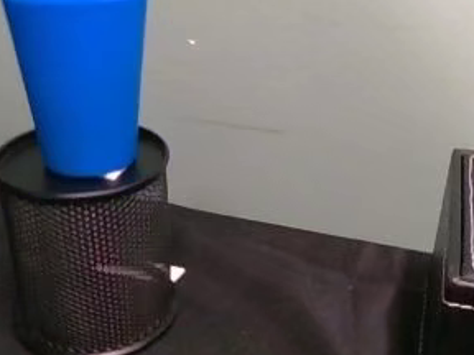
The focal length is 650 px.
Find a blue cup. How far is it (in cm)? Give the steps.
Position in the image: (78, 27)
Opposite edges: (23, 77), (140, 77)
Apparent size = 140 − 23 = 117 px
Actual size ≈ 5.0 cm
Depth = focal length × actual size / apparent size = 650 × 5.0 / 117 = 27.8 cm
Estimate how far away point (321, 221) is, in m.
0.748
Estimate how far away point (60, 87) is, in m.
0.274
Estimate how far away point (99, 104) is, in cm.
28.0
